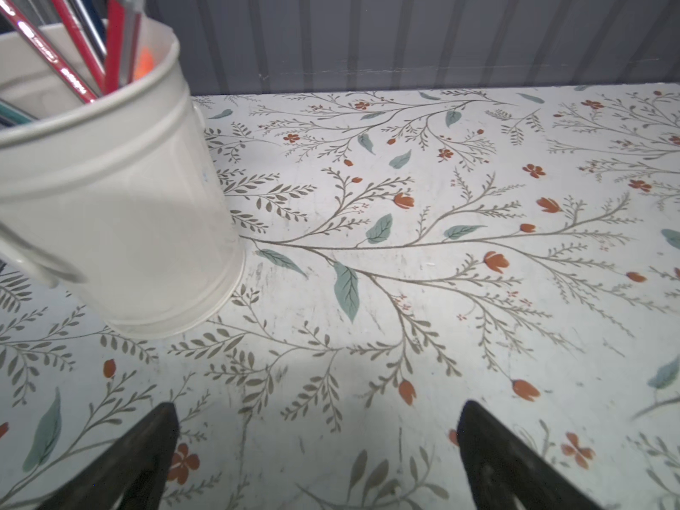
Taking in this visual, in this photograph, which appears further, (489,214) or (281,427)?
(489,214)

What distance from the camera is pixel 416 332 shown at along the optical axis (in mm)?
164

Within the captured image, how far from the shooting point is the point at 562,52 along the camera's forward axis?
0.367 metres

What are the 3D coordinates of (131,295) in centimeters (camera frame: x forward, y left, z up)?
(12.4, 9.6, -1.7)

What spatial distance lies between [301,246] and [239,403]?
9.8 centimetres

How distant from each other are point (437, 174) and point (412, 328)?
0.139 metres

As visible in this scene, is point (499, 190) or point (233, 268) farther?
point (499, 190)

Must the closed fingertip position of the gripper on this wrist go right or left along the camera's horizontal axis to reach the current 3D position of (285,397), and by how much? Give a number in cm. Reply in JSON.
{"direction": "left", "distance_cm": 1.9}

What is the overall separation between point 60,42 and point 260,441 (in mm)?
191

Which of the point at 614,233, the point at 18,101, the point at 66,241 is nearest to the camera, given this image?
the point at 66,241

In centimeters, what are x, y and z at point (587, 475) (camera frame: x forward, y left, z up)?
(12.9, -10.3, -8.7)

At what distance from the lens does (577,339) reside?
16.5cm

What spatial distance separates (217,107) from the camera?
31.2 centimetres

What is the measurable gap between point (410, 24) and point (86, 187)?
1.228 feet

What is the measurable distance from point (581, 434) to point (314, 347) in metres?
0.126

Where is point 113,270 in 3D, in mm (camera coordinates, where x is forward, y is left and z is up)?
(110, 94, -6)

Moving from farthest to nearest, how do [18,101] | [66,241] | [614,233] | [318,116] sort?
[318,116] → [614,233] → [18,101] → [66,241]

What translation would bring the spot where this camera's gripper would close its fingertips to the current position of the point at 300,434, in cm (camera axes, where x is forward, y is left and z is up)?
(3.6, 1.1, -2.7)

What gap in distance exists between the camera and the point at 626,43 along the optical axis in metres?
0.364

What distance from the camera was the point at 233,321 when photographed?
6.40 inches

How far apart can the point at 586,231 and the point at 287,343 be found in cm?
21.5

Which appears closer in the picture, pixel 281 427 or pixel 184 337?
pixel 281 427

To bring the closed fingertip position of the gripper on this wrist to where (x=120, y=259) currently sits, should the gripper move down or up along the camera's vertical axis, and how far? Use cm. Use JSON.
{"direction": "up", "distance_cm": 4.9}

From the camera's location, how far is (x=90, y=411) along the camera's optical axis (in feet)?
0.427

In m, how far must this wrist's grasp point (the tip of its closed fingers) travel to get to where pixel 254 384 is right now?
0.061

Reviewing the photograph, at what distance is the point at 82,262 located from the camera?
0.103m

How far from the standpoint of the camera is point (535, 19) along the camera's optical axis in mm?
340
